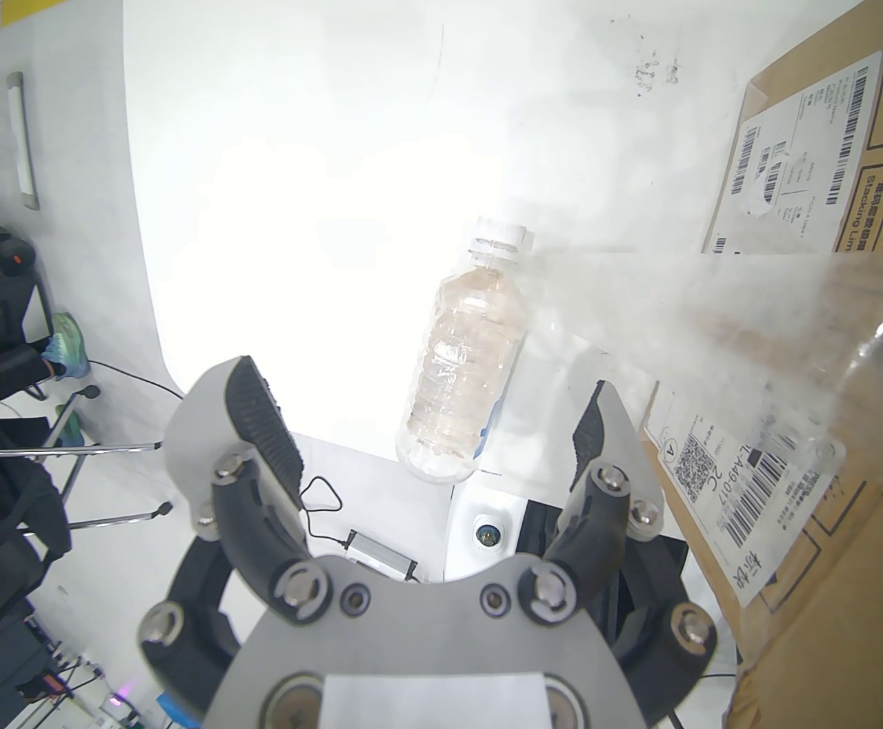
Question: how long is the bottle actually, not in the image
[A] 31.3 cm
[B] 17.5 cm
Answer: B

Question: Could you tell me whether the bottle would fit into a gap 2.7 cm wide?
[A] Yes
[B] No
Answer: B

